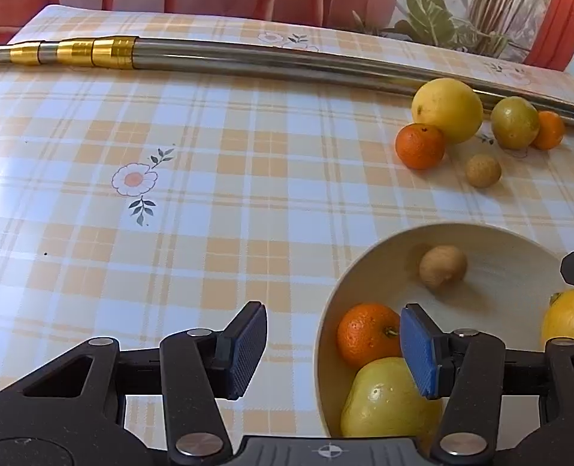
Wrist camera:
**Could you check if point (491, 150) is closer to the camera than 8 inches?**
No

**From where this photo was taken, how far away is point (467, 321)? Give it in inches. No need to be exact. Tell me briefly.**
Along the camera's viewing axis, point (467, 321) is 10 inches out.

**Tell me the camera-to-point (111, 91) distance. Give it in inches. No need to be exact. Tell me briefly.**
Along the camera's viewing axis, point (111, 91) is 14 inches out.

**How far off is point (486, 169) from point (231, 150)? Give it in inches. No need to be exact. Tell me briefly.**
The vector from point (231, 150) to point (486, 169) has a length of 8 inches.

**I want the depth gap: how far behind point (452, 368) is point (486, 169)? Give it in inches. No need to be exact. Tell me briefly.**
Depth-wise, point (486, 169) exceeds point (452, 368) by 8 inches.

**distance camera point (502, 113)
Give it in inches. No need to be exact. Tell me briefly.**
Point (502, 113) appears at a camera distance of 14 inches.

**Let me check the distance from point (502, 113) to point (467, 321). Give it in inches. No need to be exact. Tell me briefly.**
Point (467, 321) lies at a distance from point (502, 113) of about 8 inches.

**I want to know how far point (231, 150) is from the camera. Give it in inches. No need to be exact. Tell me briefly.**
Along the camera's viewing axis, point (231, 150) is 13 inches out.

